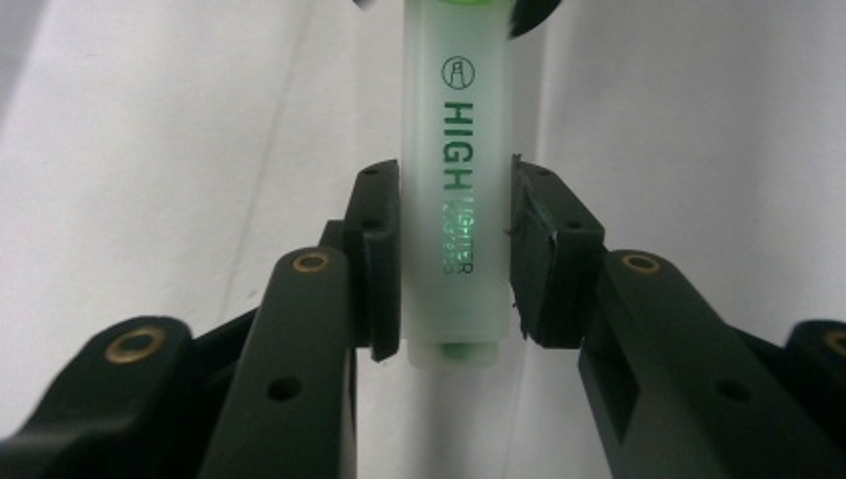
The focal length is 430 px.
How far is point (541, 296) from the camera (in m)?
0.08
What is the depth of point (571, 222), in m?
0.08
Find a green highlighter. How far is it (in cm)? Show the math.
Location: (455, 88)
Edges: (401, 183), (509, 184)
Span in the image = √((509 − 401)² + (184 − 183)²) = 108 px
True span ≈ 2.2 cm
Depth = focal length × true span ÷ span in the image = 430 × 2.2 ÷ 108 = 8.8 cm
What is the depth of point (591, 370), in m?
0.08
